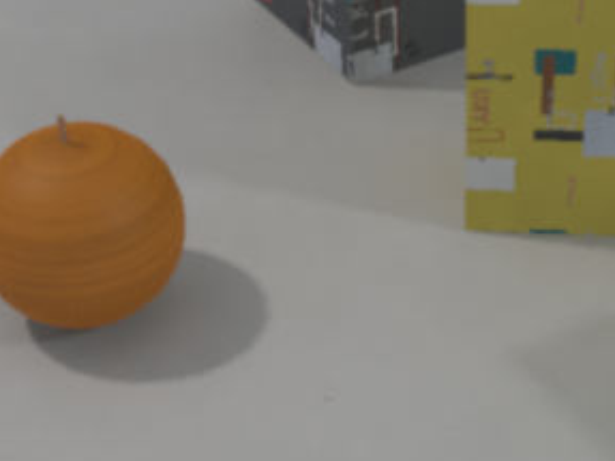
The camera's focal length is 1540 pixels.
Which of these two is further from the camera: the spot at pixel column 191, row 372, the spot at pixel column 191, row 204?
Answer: spot at pixel column 191, row 204
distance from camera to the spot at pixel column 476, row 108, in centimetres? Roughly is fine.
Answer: 52
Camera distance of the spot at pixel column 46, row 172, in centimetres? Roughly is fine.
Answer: 49
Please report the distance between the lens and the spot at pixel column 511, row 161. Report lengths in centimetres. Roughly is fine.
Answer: 54
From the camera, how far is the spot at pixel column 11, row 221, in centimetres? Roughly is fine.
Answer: 49
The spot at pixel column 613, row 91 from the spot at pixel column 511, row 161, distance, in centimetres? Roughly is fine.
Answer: 5
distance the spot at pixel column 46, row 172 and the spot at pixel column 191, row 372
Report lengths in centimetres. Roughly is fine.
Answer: 8
